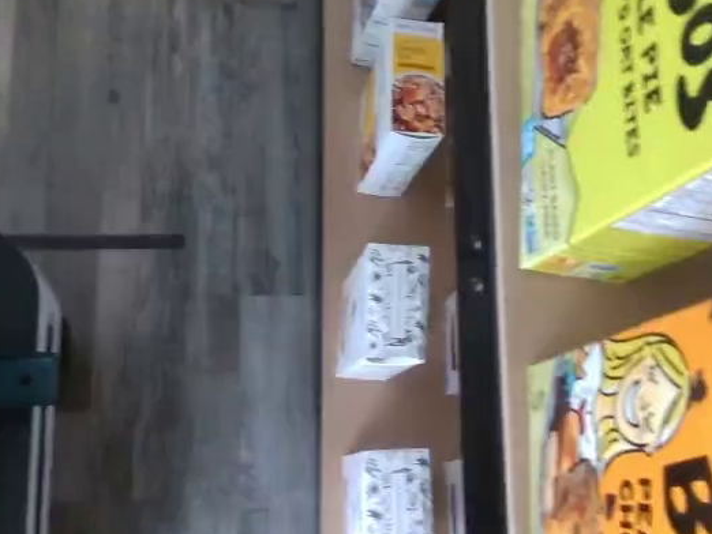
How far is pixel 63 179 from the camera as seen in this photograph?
1.07 meters

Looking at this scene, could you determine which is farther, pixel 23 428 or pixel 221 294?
pixel 221 294

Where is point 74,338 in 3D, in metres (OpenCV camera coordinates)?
(-0.342, 0.087, 1.020)

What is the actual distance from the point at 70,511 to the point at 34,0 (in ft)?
2.18

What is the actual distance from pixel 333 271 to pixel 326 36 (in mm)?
319

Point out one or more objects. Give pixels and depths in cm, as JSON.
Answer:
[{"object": "floor", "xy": [135, 91], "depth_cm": 111.6}]

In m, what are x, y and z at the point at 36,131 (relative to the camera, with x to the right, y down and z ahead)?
(-0.408, -0.173, 1.081)

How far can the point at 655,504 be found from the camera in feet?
0.74

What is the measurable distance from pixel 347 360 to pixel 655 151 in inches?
26.65

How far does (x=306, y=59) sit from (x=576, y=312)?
2.915 ft

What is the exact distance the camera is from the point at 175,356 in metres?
1.03

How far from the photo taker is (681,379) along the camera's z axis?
0.723 ft

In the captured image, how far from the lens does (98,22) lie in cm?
113.5

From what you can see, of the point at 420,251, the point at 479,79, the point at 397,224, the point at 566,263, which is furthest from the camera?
the point at 397,224

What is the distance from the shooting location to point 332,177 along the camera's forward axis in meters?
1.05

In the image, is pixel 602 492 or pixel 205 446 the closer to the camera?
pixel 602 492

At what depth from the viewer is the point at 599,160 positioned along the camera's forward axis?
0.958 ft

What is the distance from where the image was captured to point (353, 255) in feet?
3.38
